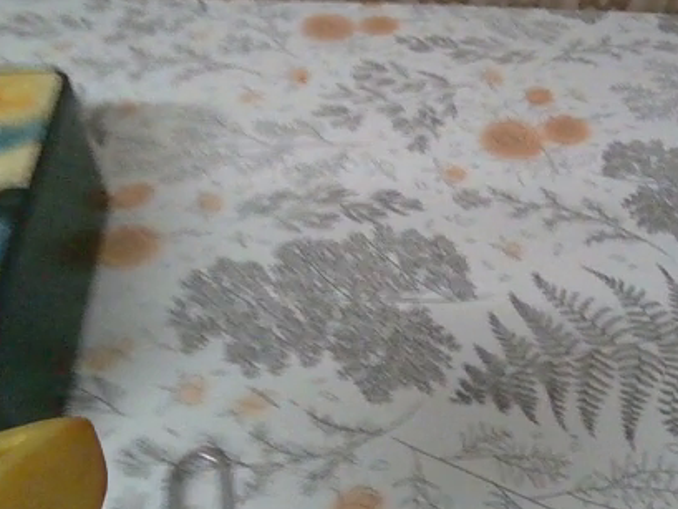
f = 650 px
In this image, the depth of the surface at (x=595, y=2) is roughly 52.8 cm.
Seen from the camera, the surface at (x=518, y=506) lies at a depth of 26.9 cm.
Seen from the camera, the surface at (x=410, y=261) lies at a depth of 35.2 cm.
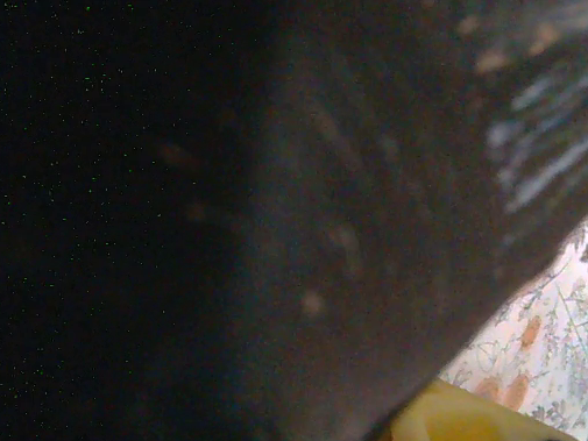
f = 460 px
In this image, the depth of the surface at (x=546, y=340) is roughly 27.2 cm.
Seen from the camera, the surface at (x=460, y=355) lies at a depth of 20.6 cm.
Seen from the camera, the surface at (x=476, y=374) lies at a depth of 22.1 cm.
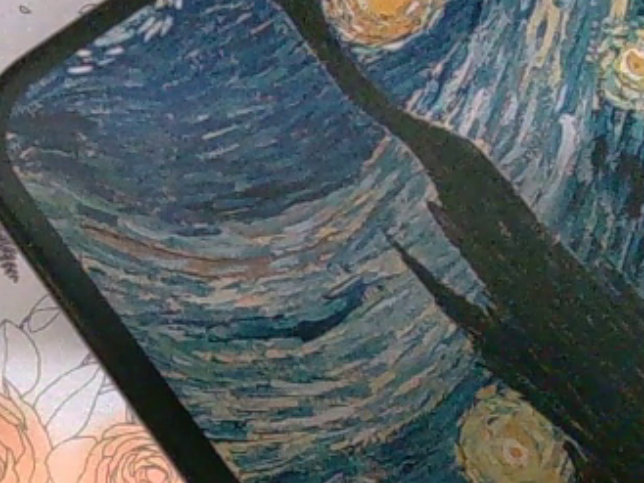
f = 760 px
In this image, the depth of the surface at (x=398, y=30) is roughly 11.0 cm.
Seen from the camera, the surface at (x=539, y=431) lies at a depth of 10.2 cm.
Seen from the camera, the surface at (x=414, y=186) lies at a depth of 10.6 cm.
